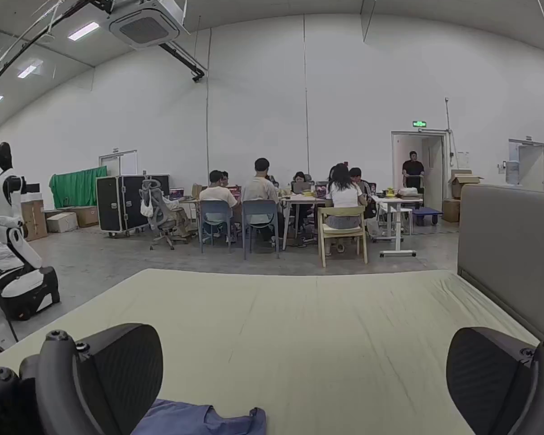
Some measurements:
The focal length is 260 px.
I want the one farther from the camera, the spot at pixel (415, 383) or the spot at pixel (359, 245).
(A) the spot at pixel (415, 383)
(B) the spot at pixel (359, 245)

(B)

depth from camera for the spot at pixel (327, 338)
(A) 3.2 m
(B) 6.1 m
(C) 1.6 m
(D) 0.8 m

(D)

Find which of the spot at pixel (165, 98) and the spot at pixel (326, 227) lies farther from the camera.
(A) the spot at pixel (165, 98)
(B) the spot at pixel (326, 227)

(A)

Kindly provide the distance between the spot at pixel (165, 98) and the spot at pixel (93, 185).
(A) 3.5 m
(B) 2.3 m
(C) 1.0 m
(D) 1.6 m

(A)

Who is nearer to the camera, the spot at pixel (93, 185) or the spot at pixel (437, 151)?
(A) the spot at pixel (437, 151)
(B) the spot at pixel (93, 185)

(A)

